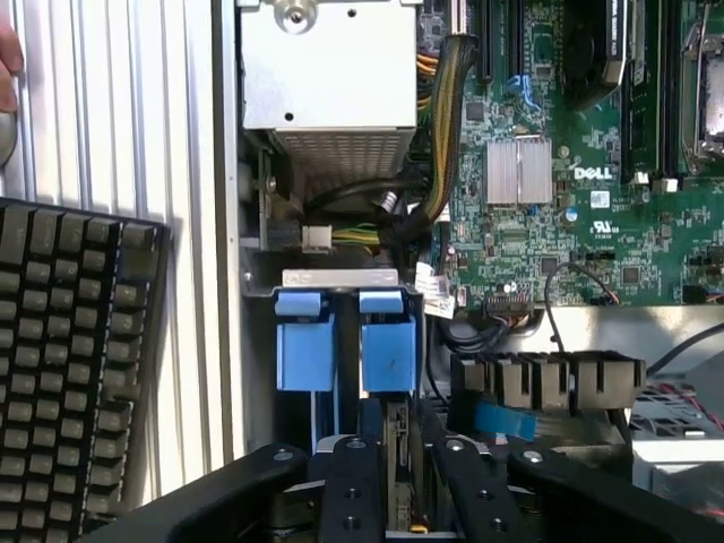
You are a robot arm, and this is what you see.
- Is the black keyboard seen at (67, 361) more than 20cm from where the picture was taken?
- Yes
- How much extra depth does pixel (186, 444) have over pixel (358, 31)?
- About 18.2cm
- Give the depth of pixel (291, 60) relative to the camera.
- About 15.9cm
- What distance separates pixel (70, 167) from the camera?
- About 32.8cm
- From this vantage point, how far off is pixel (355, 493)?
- About 8.5cm
